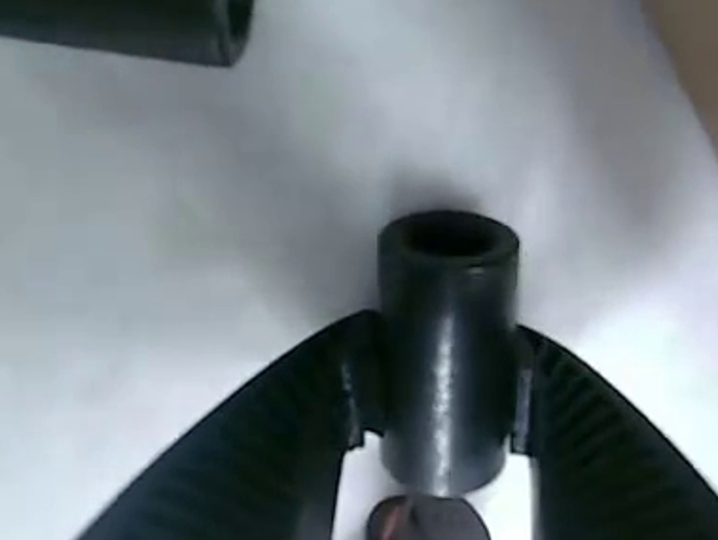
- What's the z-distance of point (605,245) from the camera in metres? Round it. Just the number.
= 0.11
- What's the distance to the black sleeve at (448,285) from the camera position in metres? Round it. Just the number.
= 0.10
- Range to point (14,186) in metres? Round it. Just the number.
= 0.11
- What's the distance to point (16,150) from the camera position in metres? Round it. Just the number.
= 0.11
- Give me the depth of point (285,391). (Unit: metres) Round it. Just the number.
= 0.11
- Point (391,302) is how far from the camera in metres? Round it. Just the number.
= 0.11
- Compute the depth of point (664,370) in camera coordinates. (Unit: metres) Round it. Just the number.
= 0.11
